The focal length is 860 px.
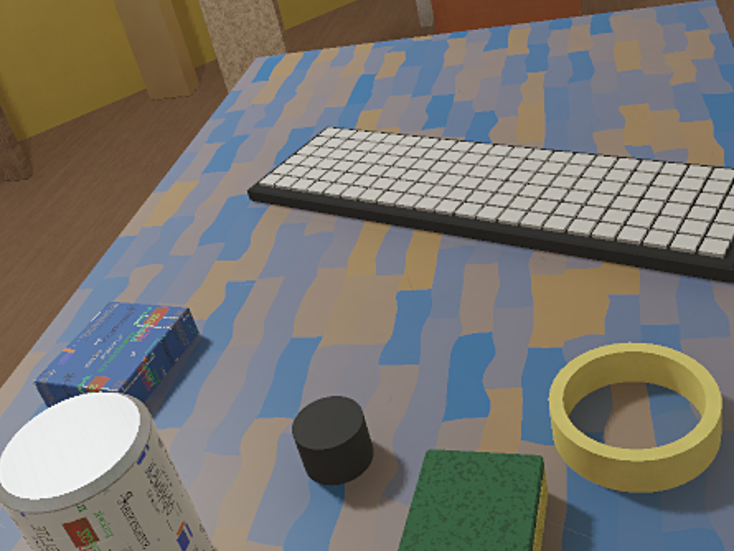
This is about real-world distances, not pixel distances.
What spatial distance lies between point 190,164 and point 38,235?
183.1 centimetres

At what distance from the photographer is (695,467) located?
441mm

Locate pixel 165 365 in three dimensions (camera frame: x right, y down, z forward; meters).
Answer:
(-0.142, 0.063, 0.613)

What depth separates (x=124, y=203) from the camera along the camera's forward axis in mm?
2610

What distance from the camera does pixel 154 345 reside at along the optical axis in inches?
23.72

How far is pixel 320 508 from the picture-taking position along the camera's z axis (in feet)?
1.589

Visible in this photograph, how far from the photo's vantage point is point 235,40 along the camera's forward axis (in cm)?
208.7

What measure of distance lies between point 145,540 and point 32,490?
5.7cm

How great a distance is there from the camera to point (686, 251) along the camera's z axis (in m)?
0.578

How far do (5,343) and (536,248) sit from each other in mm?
1789

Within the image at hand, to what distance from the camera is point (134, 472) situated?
39.2cm

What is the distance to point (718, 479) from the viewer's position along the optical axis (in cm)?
44.2

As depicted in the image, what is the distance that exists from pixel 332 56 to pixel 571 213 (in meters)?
0.534

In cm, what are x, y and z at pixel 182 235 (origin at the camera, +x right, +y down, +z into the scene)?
(-16.7, -3.7, 77.9)
